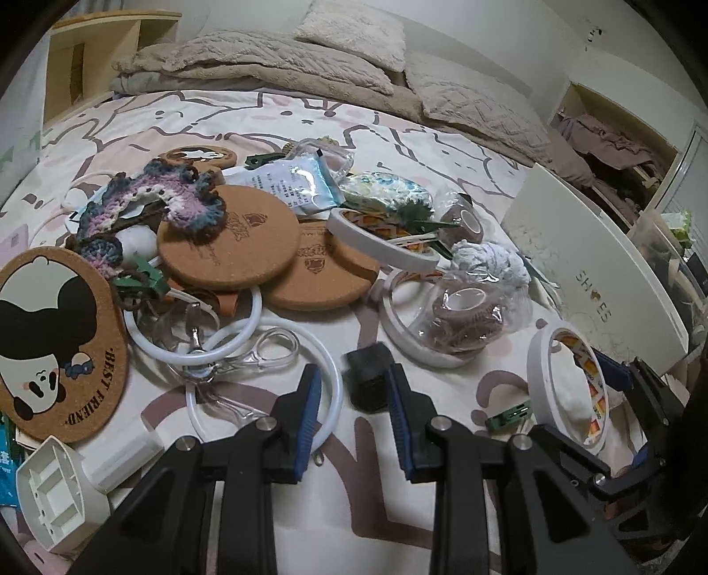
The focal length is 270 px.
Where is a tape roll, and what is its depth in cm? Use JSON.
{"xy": [372, 246], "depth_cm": 16.4}
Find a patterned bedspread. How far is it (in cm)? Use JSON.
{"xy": [352, 518], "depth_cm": 10.0}
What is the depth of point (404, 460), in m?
0.069
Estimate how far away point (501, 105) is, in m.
0.696
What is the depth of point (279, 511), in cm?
9.4
